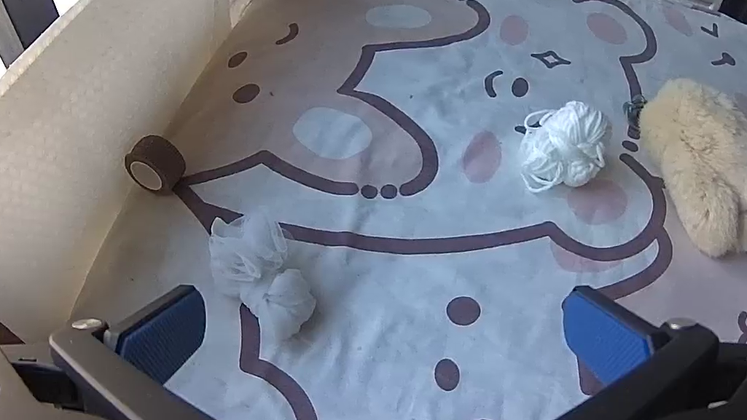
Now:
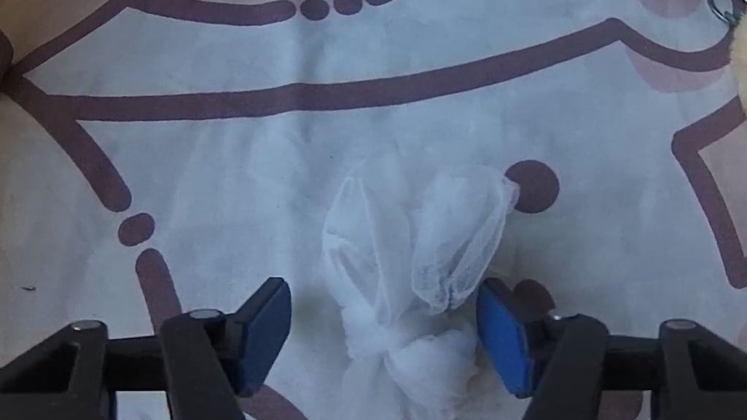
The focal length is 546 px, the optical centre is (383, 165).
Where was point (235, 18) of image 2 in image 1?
[323, 187]
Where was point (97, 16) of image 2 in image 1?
[241, 163]
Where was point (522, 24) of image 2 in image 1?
[486, 219]
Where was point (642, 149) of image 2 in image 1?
[540, 303]
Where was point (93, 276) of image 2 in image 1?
[212, 306]
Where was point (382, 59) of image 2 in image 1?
[398, 227]
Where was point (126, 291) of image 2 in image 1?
[230, 318]
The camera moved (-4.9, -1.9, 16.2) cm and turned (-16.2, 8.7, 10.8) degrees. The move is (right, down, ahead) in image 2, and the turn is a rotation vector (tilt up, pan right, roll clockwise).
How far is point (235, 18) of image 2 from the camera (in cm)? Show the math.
Same point in image 1: (323, 187)
Lens distortion: too large to triangulate
Depth by eye ≈ 22.0 cm
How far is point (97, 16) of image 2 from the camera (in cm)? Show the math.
Same point in image 1: (241, 163)
Lens distortion: too large to triangulate
Depth by eye ≈ 22.4 cm
